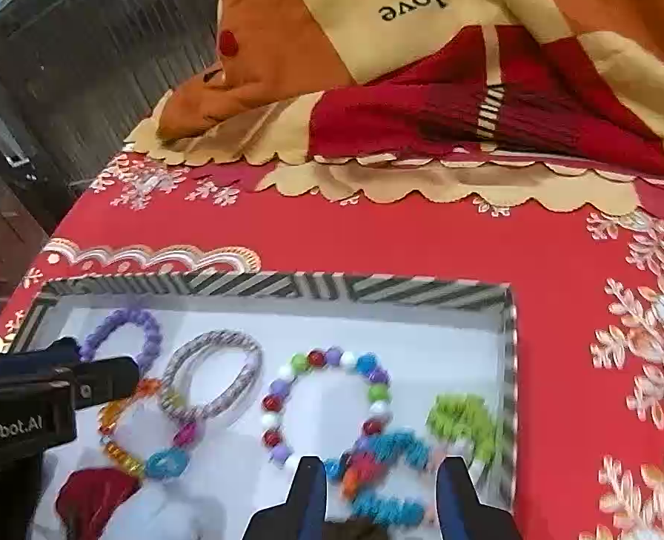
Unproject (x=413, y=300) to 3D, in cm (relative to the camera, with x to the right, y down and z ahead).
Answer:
(4.0, 1.4, 22.2)

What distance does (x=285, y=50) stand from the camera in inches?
15.46

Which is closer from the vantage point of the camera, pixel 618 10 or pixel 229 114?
pixel 618 10

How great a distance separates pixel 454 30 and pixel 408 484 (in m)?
0.347

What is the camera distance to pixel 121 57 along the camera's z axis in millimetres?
705

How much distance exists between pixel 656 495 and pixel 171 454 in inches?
9.41

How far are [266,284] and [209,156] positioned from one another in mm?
219

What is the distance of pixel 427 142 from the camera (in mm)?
333

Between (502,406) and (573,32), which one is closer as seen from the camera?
(502,406)

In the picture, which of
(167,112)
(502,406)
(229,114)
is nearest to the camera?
(502,406)

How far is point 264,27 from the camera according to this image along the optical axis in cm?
39.2

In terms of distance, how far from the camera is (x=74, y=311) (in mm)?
326

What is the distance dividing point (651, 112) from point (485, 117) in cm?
13.2

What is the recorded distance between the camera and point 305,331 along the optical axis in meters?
0.252

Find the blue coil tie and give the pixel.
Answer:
[392, 475]

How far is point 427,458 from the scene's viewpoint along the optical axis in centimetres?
18.6

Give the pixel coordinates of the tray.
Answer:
(507, 364)

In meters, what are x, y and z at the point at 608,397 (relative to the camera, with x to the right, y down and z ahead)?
(0.134, 0.057, 0.186)

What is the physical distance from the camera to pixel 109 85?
2.509 feet
